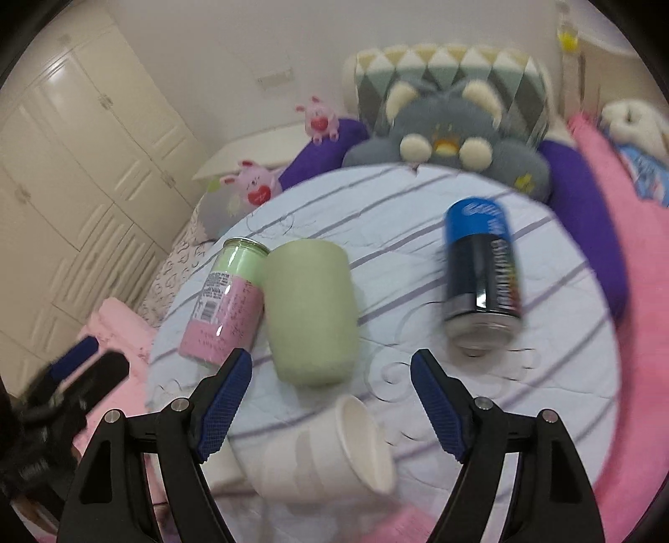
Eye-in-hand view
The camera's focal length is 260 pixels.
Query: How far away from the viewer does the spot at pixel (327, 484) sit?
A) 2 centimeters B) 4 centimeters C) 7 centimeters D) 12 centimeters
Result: D
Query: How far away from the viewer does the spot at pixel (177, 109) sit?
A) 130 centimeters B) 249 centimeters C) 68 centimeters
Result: A
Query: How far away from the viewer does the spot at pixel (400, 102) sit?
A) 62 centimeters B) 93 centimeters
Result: A
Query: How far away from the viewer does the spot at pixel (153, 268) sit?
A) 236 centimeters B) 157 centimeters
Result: B
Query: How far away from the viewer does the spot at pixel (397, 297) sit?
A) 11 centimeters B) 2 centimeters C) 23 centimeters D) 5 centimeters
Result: C
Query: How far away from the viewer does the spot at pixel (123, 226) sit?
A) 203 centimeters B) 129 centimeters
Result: B
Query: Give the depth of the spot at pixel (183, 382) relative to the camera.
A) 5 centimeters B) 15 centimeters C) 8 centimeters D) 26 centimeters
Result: D
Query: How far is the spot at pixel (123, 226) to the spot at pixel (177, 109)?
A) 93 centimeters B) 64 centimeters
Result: A
